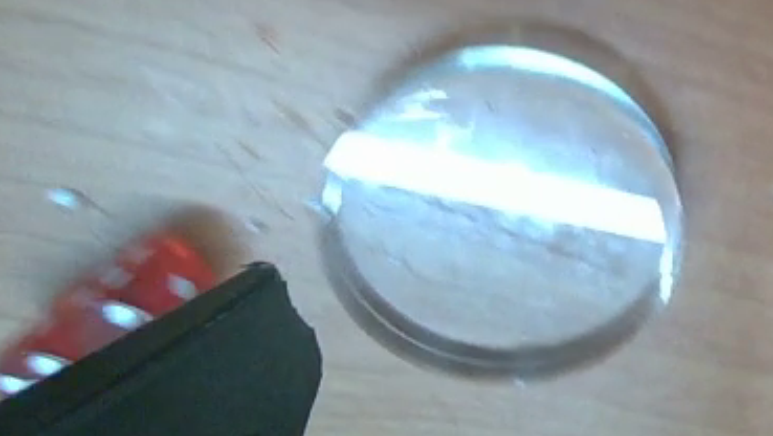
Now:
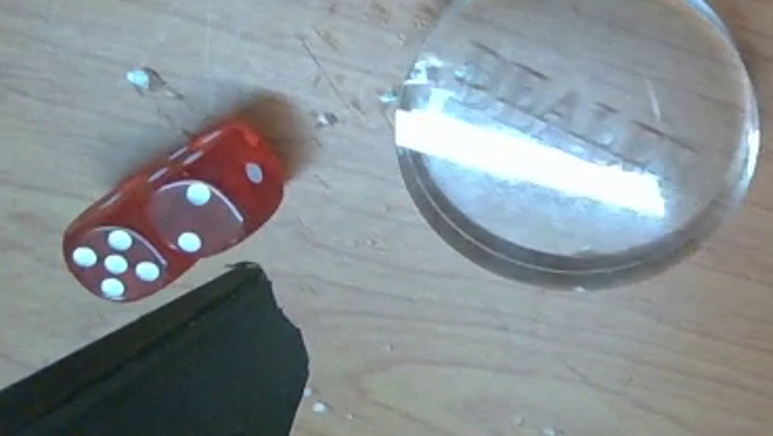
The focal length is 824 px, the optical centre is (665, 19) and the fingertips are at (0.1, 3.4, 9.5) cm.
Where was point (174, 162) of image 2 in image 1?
[102, 283]
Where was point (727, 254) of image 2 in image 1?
[670, 335]
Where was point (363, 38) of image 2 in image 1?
[283, 146]
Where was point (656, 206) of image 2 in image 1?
[590, 295]
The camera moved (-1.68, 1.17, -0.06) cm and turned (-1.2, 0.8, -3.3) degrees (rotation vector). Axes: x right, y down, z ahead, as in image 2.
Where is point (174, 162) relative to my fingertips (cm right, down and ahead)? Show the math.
Match in image 1: (102, 283)
Lens distortion: small
With the camera's turn undone = (102, 283) rotated by (1.2, -0.8, 3.3) degrees = (75, 233)
Shift in x = 75 - 174 = -99 px
Pixels from centre = 75 - 665 = -590 px
Depth = (focal length * move right - pixels from centre * move ahead) / shift = (824 * (-1.68) - (-590) * (-0.06)) / (-99) = (-1384.32 - 35.4) / (-99) = -1419.72 / (-99) = 14.3 cm
Right of the camera = (x - centre x) * depth / focal length = (174 - 665) * 14.3 / 824 = -8.5 cm
Down from the camera = (y - centre y) * depth / focal length = (162 - 19) * 14.3 / 824 = 2.5 cm
Offset = (right, down, depth) - fingertips = (-8.5, 2.5, 14.3) - (0.1, 3.4, 9.5) = (-8.6, -0.9, 4.8) cm
Is that point where the fingertips would close? no
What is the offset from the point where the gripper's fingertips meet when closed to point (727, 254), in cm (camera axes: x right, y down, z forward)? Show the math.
Match in image 1: (670, 335)
Lens distortion: small
With the camera's turn undone = (670, 335) rotated by (1.2, -0.8, 3.3) degrees = (641, 315)
Shift in x = 641 - 727 = -86 px
Pixels from centre = 641 - 665 = -24 px
Depth = (focal length * move right - pixels from centre * move ahead) / shift = (824 * (-1.68) - (-24) * (-0.06)) / (-86) = (-1384.32 - 1.44) / (-86) = -1385.76 / (-86) = 16.1 cm
Right of the camera = (x - centre x) * depth / focal length = (727 - 665) * 16.1 / 824 = 1.2 cm
Down from the camera = (y - centre y) * depth / focal length = (254 - 19) * 16.1 / 824 = 4.6 cm
Offset = (right, down, depth) - fingertips = (1.2, 4.6, 16.1) - (0.1, 3.4, 9.5) = (1.1, 1.2, 6.6) cm
Is that point where the fingertips would close? no
